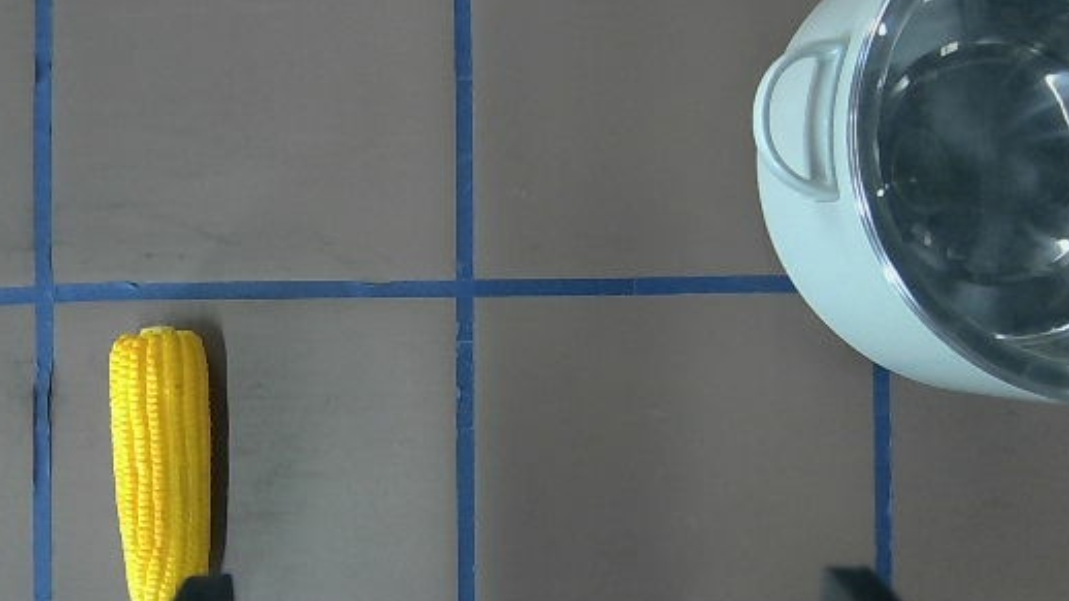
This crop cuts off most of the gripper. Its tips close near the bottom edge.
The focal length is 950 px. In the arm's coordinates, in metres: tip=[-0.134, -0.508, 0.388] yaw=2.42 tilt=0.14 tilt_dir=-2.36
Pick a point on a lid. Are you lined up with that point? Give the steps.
Lid: at (973, 124)
Going straight down, the gripper lands at: (462, 374)
Gap right in the picture: about 0.269 m
Gap up in the picture: about 0.132 m
Picture right, in the arm's axes = (cos(yaw), sin(yaw)) = (cos(2.42), sin(2.42)) = (-0.751, 0.661)
Picture up, in the arm's axes = (-sin(yaw), cos(yaw)) = (-0.661, -0.751)
Move = gap right * picture right + gap up * picture up = 0.269 * (-0.751, 0.661) + 0.132 * (-0.661, -0.751) = (-0.289, 0.079) m
Target = tip + move = (-0.134, -0.508) + (-0.289, 0.079) = (-0.423, -0.429) m
Distance to move = sqrt((-0.289)^2 + 0.079^2) = 0.300 m
Lined up (within 0.02 m)? 0.300 >= 0.02, so no
